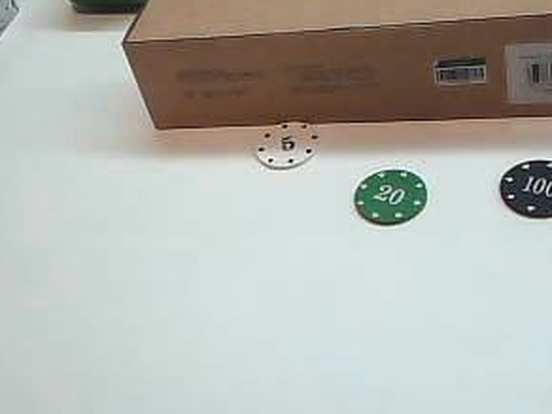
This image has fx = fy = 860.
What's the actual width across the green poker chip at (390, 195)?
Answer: 3.8 centimeters
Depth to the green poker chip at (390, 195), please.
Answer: 45.7 centimeters
